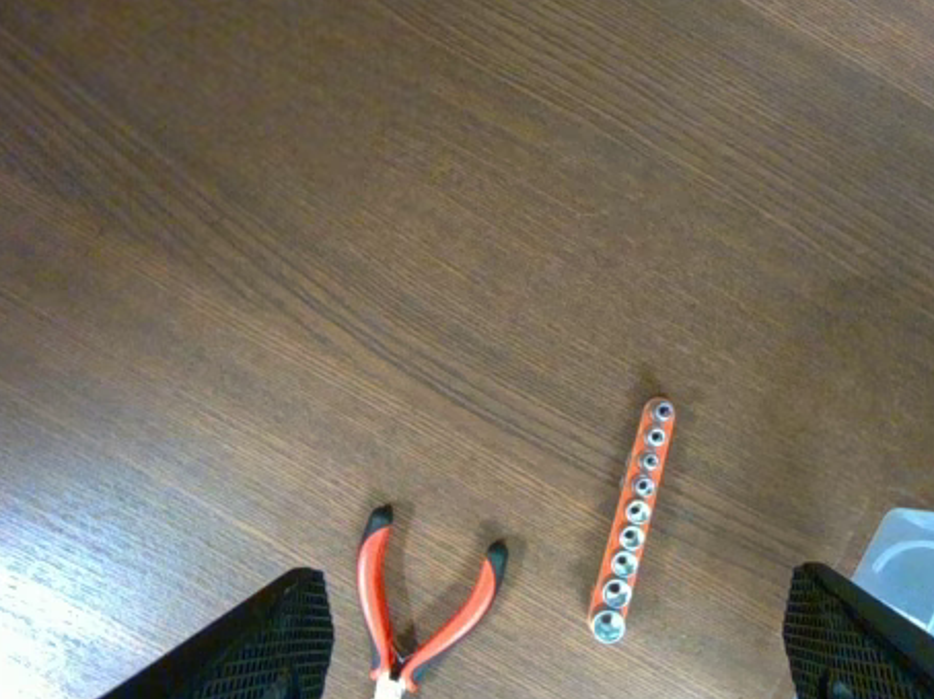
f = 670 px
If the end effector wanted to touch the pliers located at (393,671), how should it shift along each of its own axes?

left by 8.2 cm, then down by 20.4 cm, then forward by 15.5 cm

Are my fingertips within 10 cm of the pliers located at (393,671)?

nope

